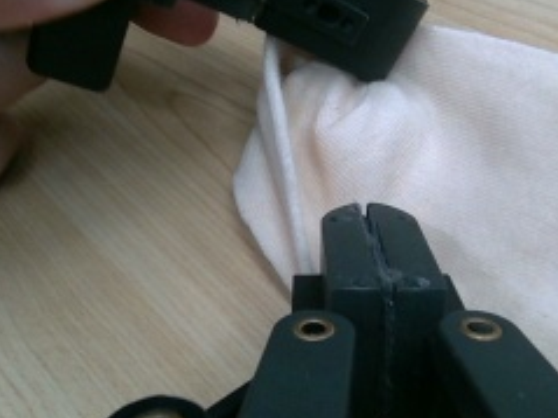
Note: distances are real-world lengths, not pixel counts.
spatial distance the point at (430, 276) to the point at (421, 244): 0.010 m
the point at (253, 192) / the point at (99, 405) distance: 0.059 m
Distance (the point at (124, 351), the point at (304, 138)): 0.067 m
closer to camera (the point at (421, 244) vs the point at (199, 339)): The point at (421, 244)
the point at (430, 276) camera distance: 0.073 m
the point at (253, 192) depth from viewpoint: 0.129 m
